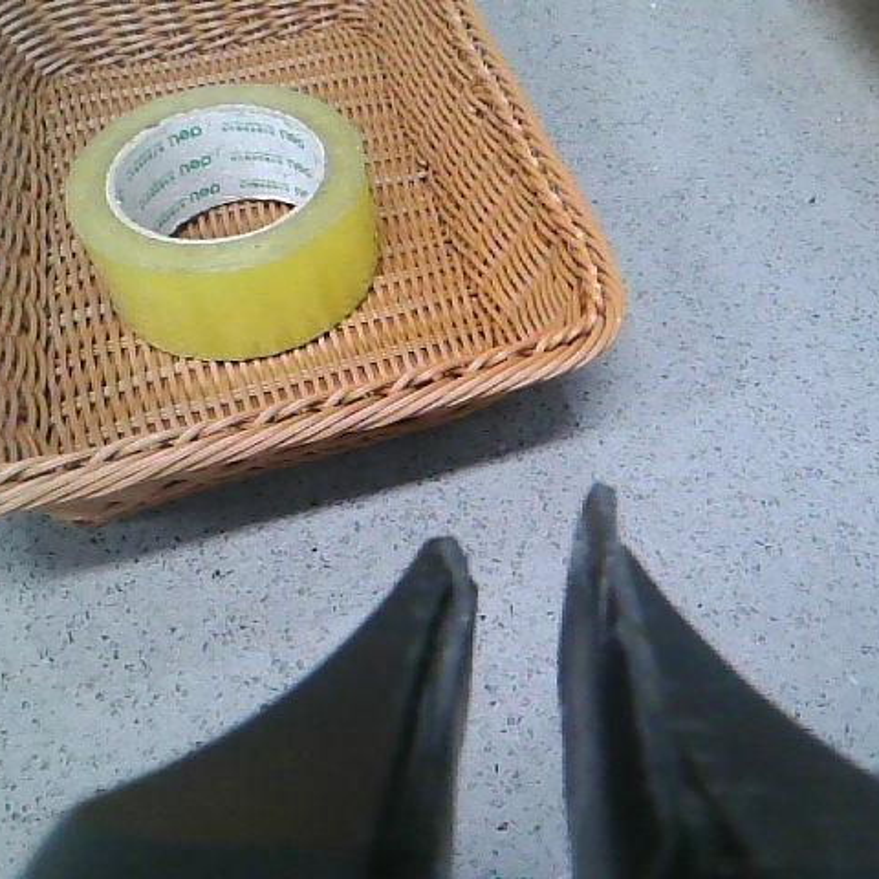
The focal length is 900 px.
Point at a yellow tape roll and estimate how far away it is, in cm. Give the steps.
Location: (253, 293)
Opposite edges: (87, 250), (368, 194)
Span in the image = sqrt((368 - 87)^2 + (250 - 194)^2) = 287 px
True span ≈ 10.1 cm
Distance = focal length * true span / span in the image = 900 * 10.1 / 287 = 31.7 cm
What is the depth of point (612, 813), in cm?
8.6
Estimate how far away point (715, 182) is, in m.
0.45
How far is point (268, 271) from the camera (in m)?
0.32
